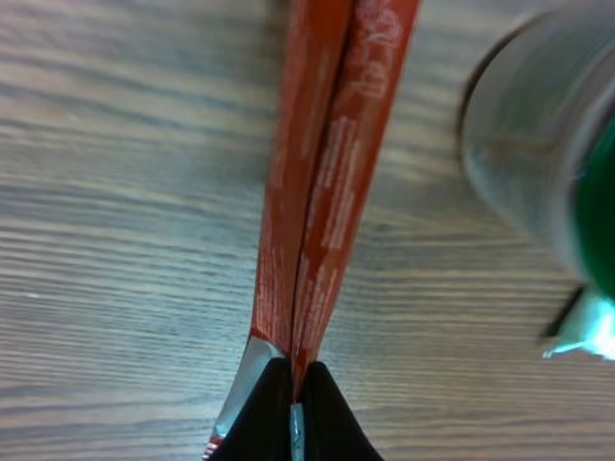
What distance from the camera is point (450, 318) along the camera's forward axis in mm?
173

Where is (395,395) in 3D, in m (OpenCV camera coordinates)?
(0.040, 0.075, 0.189)

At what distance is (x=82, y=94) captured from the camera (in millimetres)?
127

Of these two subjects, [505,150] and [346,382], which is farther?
[346,382]

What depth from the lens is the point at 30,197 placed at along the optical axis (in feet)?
0.458

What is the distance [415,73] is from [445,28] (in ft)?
0.049

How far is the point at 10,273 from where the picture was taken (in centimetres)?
15.1

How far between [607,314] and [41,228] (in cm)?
21.0

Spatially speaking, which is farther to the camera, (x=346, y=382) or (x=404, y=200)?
(x=346, y=382)

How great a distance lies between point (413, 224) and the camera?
153 mm

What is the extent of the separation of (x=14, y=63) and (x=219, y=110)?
2.43 inches

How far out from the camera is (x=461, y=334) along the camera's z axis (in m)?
0.177

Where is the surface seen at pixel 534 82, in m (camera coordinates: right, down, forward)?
(0.055, -0.036, 0.101)

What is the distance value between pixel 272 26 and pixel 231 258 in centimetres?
8.0

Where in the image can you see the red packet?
[313,192]

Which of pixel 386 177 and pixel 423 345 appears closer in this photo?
pixel 386 177

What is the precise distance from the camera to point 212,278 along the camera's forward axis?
0.517ft

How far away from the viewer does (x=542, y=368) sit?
0.617 ft
